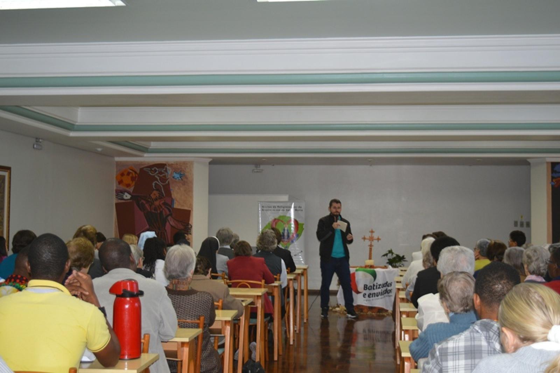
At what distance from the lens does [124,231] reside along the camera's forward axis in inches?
424

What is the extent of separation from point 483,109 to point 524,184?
18.7ft

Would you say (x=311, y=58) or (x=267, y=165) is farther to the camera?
(x=267, y=165)

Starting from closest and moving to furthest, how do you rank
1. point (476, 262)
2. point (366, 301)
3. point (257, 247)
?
1. point (476, 262)
2. point (257, 247)
3. point (366, 301)

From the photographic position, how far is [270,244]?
6797mm

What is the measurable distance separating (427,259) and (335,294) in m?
6.79

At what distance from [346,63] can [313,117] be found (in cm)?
253

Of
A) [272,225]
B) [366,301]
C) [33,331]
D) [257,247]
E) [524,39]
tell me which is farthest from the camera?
[272,225]

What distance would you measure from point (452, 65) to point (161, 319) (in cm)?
296

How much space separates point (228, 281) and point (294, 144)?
3.85m

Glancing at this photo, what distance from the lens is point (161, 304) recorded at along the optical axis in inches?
135

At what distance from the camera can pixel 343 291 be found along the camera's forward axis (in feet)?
29.8

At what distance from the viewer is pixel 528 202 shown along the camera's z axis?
12188 mm

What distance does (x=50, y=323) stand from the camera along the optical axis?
2.34 meters

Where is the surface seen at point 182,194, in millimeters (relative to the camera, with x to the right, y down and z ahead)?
(-1687, 136, 10570)

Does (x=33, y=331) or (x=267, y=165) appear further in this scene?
(x=267, y=165)

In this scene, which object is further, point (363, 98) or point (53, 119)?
point (53, 119)

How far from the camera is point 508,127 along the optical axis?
714cm

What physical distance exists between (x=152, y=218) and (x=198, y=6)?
7.02 metres

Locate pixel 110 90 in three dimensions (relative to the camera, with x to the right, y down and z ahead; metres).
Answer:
(-1.45, -0.82, 5.23)

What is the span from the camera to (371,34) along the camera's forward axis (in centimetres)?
470

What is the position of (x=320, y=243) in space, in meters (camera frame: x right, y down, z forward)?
(0.61, 0.86, 9.17)

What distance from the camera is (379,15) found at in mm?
4273
